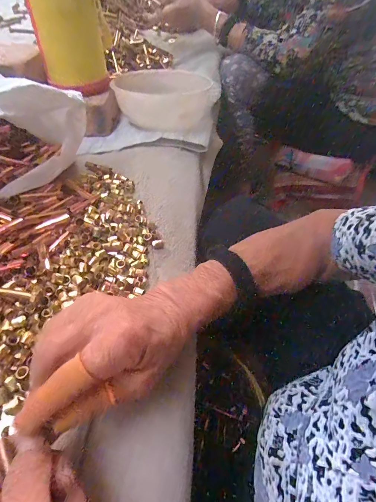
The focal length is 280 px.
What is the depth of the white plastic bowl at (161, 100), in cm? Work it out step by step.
Opposite edges: (110, 87), (213, 87)
Real span ≈ 17.2 cm
Span in the image = 213 − 110 = 103 px
Depth = focal length × real span / span in the image = 280 × 17.2 / 103 = 46.8 cm
